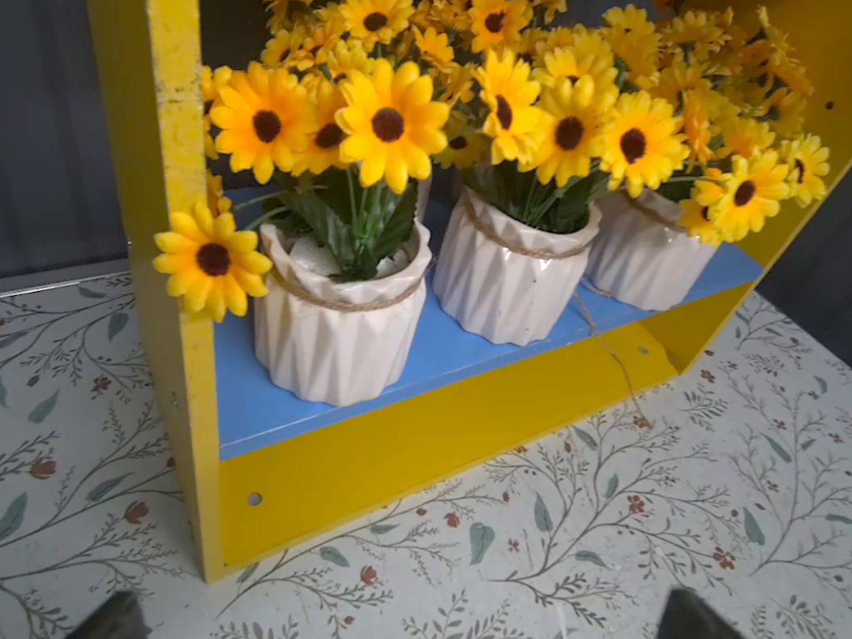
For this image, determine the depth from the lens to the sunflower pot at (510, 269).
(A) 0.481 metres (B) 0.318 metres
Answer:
B
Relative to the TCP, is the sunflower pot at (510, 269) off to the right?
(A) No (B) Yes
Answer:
B
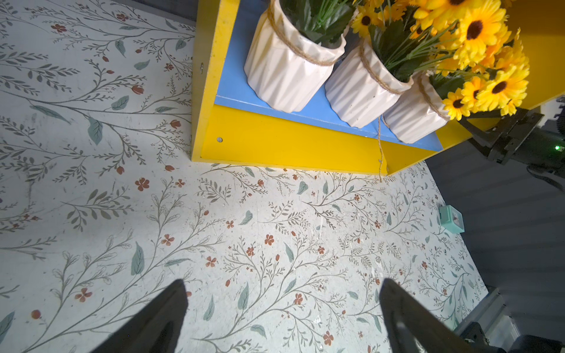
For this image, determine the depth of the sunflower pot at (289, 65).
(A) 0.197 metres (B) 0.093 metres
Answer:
A
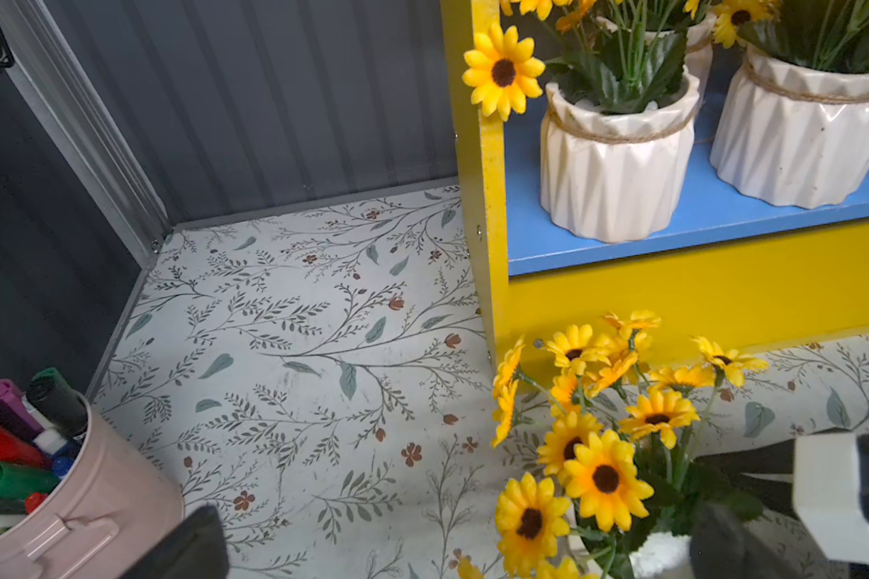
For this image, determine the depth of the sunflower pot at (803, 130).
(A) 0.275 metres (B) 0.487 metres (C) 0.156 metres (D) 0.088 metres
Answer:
A
